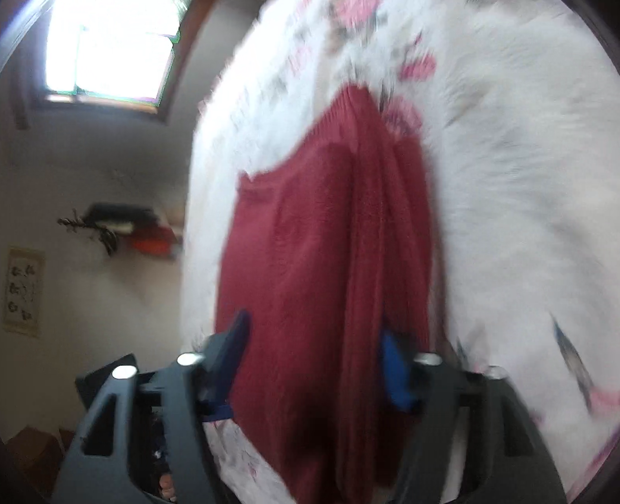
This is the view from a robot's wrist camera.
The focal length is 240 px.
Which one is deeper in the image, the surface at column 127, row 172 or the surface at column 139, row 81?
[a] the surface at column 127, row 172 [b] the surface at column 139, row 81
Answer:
a
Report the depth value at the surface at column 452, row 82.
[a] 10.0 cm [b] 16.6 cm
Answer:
a
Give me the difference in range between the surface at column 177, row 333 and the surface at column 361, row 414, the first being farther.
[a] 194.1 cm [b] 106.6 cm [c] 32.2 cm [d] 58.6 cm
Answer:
a
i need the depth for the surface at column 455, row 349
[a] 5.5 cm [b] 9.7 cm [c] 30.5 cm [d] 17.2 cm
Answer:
b
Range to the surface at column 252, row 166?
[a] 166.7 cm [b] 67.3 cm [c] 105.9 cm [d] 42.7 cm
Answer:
d
